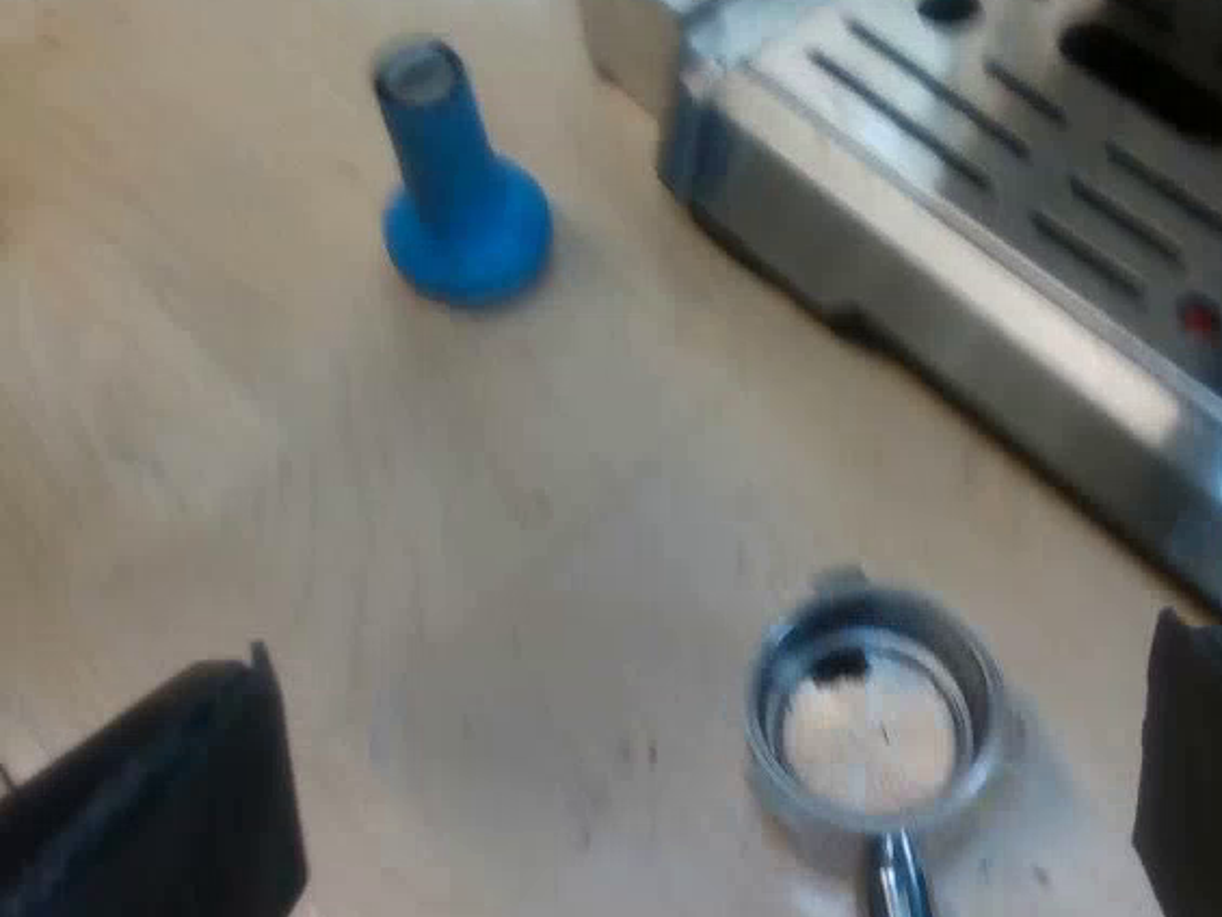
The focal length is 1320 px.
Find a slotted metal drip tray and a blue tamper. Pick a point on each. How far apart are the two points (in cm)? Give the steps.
Slotted metal drip tray: pixel (1039, 215), depth ≈ 34.2 cm
Blue tamper: pixel (455, 158), depth ≈ 36.5 cm
Gap in the image plane ≈ 15.6 cm
Depth gap = 36.5 - 34.2 = 2.3 cm
Straight-line distance = sqrt(gap in the image plane^2 + depth gap^2) = sqrt(15.6^2 + 2.3^2) = 15.8 cm
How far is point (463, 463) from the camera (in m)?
0.378
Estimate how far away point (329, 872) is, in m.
0.323
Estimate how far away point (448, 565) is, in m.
0.362
